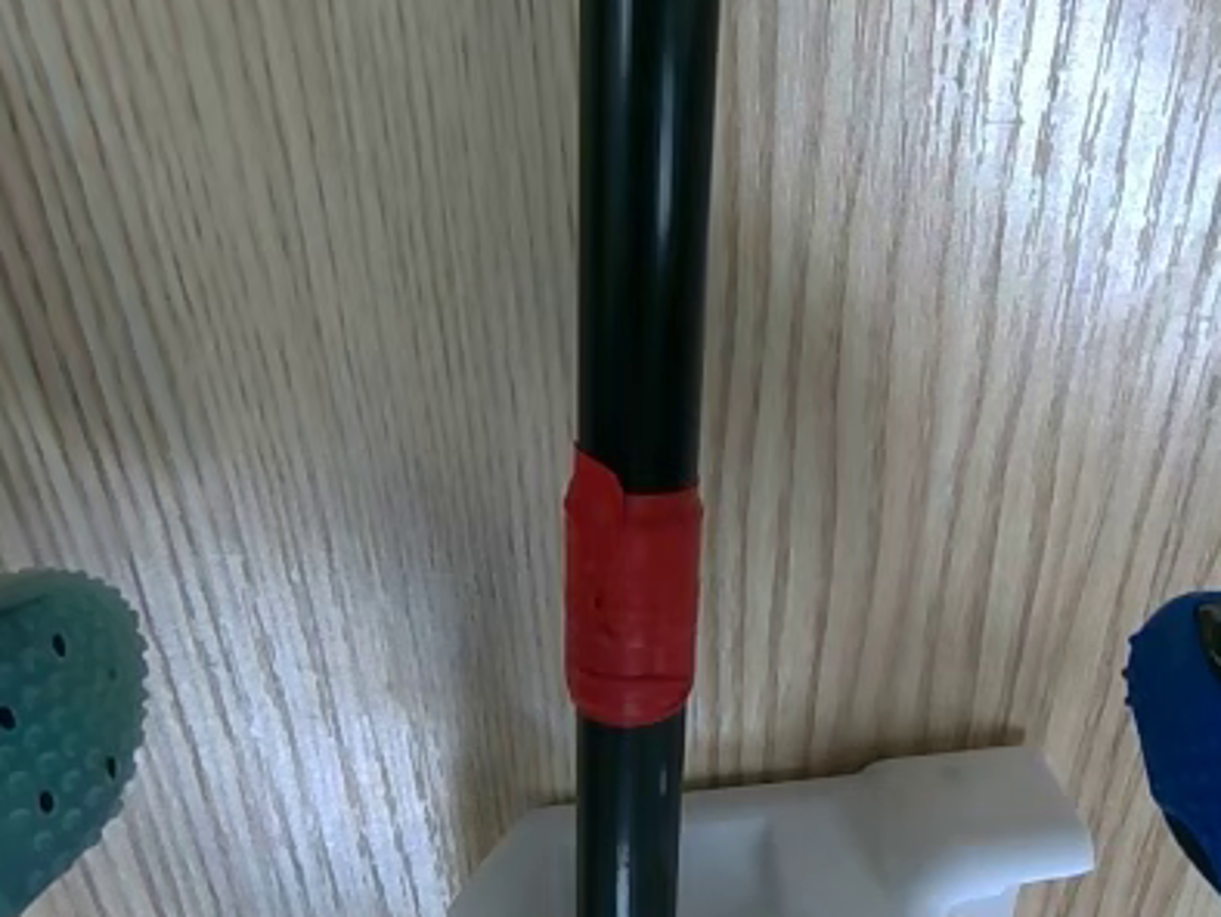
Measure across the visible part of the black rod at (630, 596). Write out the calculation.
Real size ~ 1.3 cm
Endpoints: (566, 595), (699, 598)
Apparent size = sqrt((699 - 566)**2 + (598 - 595)**2) = 133 px
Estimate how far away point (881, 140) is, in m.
0.12
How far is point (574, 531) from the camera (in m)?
0.12
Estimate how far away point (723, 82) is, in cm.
11.9
